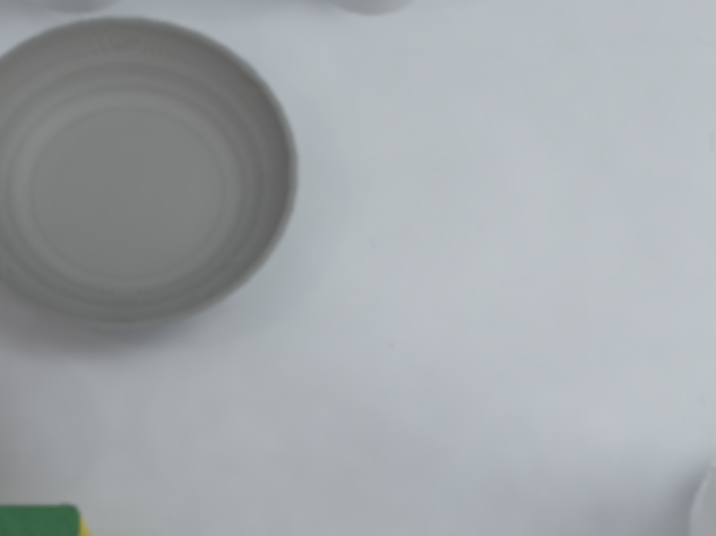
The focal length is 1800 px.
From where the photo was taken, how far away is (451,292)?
757 millimetres

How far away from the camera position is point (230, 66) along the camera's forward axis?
76.9cm

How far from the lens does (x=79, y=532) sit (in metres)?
0.681

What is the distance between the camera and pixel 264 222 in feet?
2.460

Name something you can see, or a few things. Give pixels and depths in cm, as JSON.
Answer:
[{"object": "bowl", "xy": [118, 173], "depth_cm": 77.0}]
